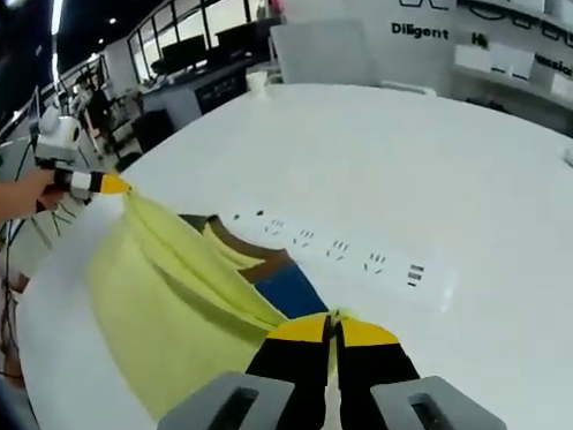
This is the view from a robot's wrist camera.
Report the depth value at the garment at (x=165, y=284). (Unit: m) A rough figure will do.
From where the picture was taken, the garment at (x=165, y=284) is about 0.25 m away.
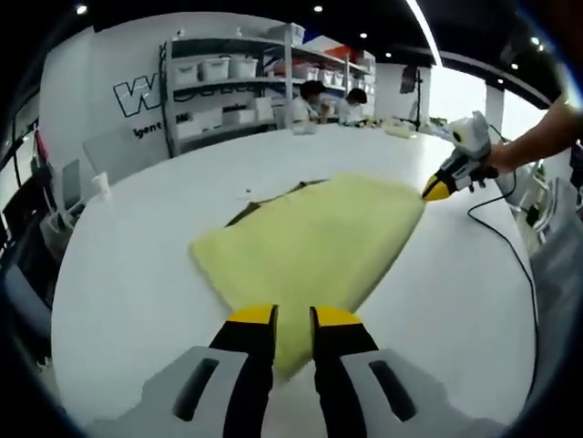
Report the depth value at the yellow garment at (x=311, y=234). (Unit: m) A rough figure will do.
From where the picture was taken, the yellow garment at (x=311, y=234) is about 0.25 m away.
